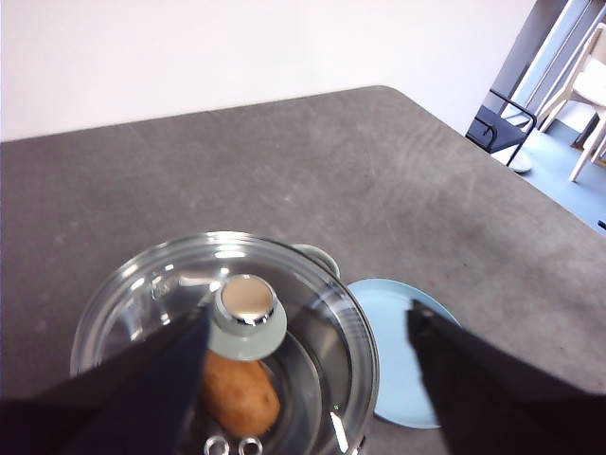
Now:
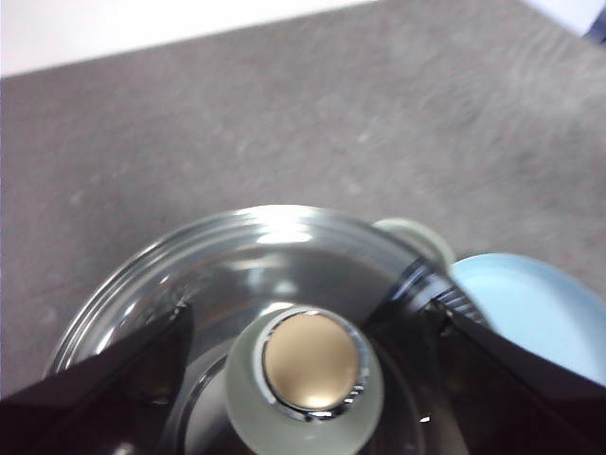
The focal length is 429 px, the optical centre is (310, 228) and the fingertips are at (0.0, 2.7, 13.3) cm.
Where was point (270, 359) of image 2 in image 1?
[226, 299]
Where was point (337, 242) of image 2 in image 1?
[268, 257]
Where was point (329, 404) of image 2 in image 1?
[257, 317]
